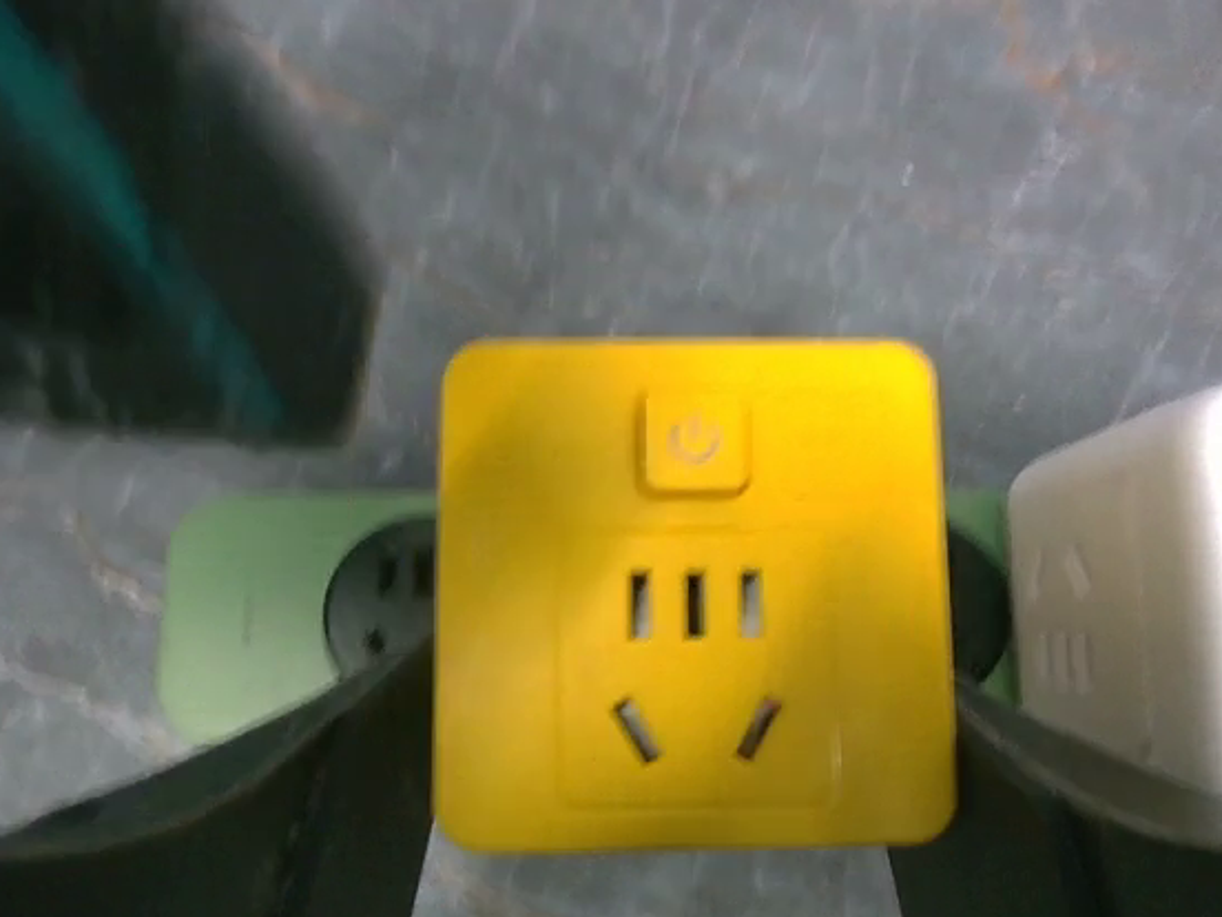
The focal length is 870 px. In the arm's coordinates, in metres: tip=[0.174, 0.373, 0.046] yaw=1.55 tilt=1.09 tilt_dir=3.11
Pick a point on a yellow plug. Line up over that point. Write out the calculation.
Yellow plug: pixel (689, 588)
Where the gripper would land: (651, 654)
Error right in the image: about 0.003 m
Error up in the image: about 0.003 m
Image right, in the arm's axes = (cos(yaw), sin(yaw)) = (cos(1.55), sin(1.55)) = (0.021, 1.000)
Image up, in the arm's axes = (-sin(yaw), cos(yaw)) = (-1.000, 0.021)
Move = error right * image right + error up * image up = 0.003 * (0.021, 1.000) + 0.003 * (-1.000, 0.021) = (-0.003, 0.003) m
Goal = tip + move = (0.174, 0.373) + (-0.003, 0.003) = (0.171, 0.376) m
Distance to move = sqrt((-0.003)^2 + 0.003^2) = 0.004 m
Lined up before the move (within 0.02 m)? 0.004 < 0.02, so yes
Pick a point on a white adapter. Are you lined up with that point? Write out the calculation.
White adapter: pixel (1198, 599)
Where the gripper would land: (651, 654)
Error right in the image: about 0.067 m
Error up in the image: about 0.002 m
Image right, in the arm's axes = (cos(yaw), sin(yaw)) = (cos(1.55), sin(1.55)) = (0.021, 1.000)
Image up, in the arm's axes = (-sin(yaw), cos(yaw)) = (-1.000, 0.021)
Move = error right * image right + error up * image up = 0.067 * (0.021, 1.000) + 0.002 * (-1.000, 0.021) = (-0.001, 0.067) m
Goal = tip + move = (0.174, 0.373) + (-0.001, 0.067) = (0.173, 0.440) m
Distance to move = sqrt((-0.001)^2 + 0.067^2) = 0.067 m
Lined up (within 0.02 m)? 0.067 >= 0.02, so no
